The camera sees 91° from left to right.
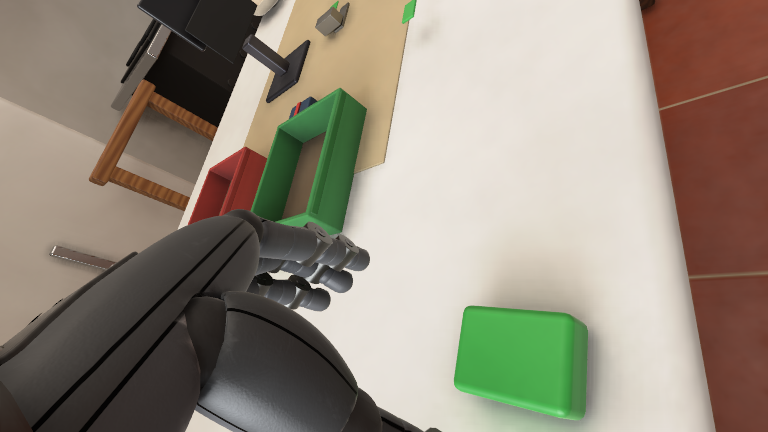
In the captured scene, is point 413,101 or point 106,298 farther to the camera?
point 413,101

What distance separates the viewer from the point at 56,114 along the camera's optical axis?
2.054 metres

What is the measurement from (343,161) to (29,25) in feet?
8.681

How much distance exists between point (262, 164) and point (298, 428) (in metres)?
0.553

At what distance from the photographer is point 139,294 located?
0.068 meters

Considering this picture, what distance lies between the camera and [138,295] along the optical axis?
0.223 ft

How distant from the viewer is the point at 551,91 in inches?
11.01

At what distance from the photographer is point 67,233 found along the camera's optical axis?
1.371 meters

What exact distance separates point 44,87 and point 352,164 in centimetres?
248.7

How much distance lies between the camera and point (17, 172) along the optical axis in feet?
4.276

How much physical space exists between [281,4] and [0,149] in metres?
1.120

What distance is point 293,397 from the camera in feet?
0.244

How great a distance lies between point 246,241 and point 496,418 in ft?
0.610

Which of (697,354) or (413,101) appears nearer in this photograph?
(697,354)

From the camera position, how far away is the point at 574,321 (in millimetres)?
186

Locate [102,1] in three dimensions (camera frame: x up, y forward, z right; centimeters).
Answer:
(130.2, 231.5, -170.8)

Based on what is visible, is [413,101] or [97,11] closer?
[413,101]

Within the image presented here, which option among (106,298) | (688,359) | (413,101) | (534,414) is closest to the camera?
(106,298)

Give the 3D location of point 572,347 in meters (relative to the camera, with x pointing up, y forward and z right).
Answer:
(-0.062, 0.181, 0.089)

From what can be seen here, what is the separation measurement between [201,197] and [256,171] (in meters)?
0.129

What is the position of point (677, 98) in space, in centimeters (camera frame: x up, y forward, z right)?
(30.0, 97.3, 74.8)

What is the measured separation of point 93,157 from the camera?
1.469 m

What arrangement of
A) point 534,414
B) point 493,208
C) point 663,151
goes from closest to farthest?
1. point 534,414
2. point 663,151
3. point 493,208
